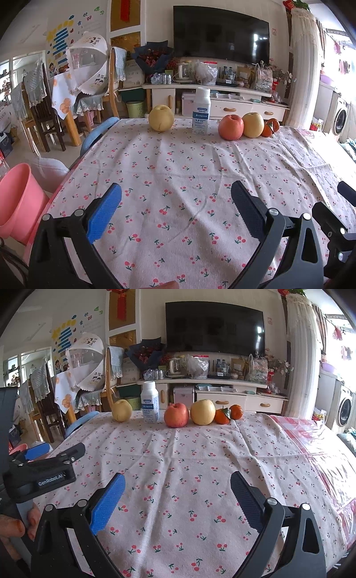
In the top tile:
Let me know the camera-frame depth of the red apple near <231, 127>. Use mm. 345 millimetres
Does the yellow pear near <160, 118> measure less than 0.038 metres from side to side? nope
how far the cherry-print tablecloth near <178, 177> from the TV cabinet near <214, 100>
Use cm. 123.9 centimetres
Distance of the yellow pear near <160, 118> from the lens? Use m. 0.384 metres
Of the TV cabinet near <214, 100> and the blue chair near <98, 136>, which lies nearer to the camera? the blue chair
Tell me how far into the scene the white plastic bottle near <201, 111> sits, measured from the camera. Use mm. 362 millimetres
